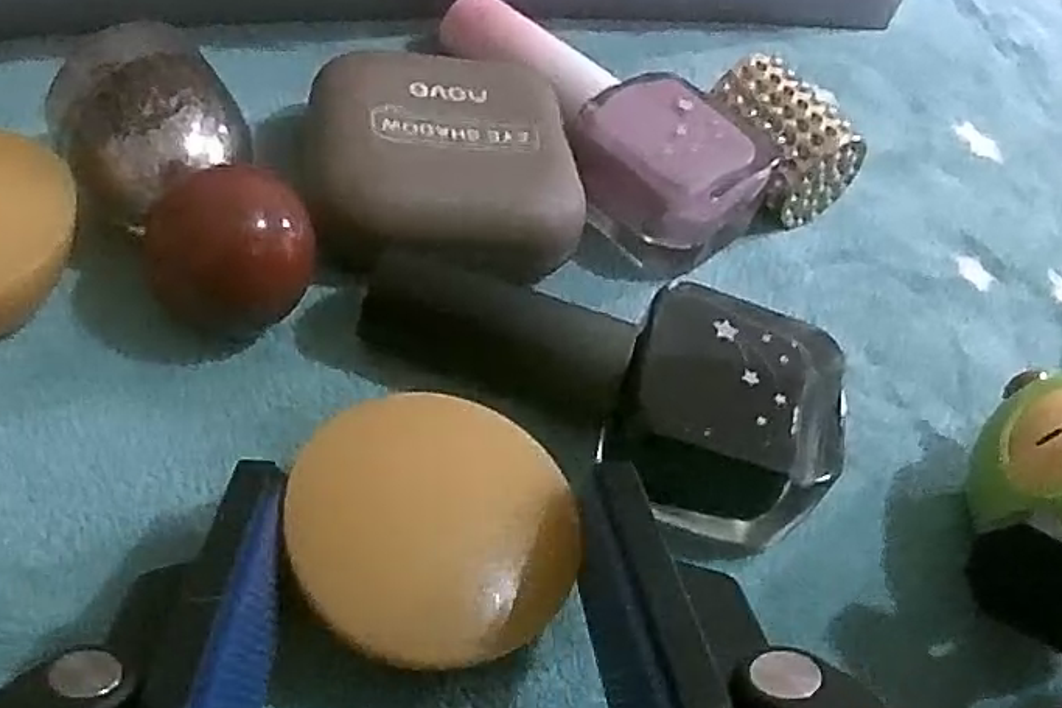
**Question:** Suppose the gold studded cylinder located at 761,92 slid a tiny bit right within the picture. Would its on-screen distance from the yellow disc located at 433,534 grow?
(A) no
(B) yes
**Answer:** B

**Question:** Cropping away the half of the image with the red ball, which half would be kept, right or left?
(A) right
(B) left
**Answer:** A

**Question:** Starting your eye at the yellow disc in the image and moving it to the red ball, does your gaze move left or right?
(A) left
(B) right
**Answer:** A

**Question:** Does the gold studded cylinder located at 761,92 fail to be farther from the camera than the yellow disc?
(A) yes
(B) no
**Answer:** B

